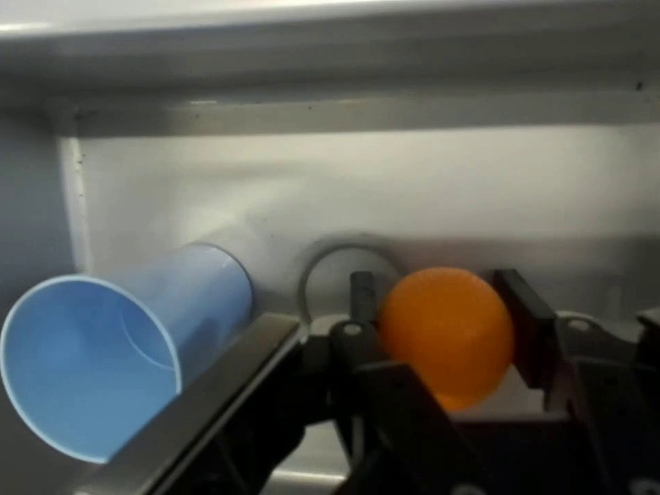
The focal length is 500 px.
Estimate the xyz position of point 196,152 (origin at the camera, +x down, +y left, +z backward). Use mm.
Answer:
(-33, 46, -179)

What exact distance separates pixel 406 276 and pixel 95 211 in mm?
117

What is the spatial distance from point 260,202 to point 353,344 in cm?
7.7

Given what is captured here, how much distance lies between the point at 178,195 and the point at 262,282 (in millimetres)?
43

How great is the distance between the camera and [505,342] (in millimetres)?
139

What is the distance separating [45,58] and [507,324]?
0.462 ft

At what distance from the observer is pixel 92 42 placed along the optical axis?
116 mm

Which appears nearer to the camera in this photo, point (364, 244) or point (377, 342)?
point (377, 342)

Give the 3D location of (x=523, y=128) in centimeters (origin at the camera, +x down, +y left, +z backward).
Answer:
(-3.7, -6.0, -15.3)

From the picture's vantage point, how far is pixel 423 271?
0.153 metres

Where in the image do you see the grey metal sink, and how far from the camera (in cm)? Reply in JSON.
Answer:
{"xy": [396, 168], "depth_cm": 16.4}

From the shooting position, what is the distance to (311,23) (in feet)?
0.336

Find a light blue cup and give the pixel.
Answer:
(121, 357)

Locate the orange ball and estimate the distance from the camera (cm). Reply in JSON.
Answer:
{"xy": [449, 336], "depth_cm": 13.6}

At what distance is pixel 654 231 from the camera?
0.492 feet

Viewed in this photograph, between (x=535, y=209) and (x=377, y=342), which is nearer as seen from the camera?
(x=377, y=342)

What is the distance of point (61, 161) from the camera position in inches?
7.44

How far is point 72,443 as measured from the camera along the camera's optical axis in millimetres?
135

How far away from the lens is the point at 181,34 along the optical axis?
0.110 m

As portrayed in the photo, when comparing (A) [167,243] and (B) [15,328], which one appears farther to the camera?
(A) [167,243]
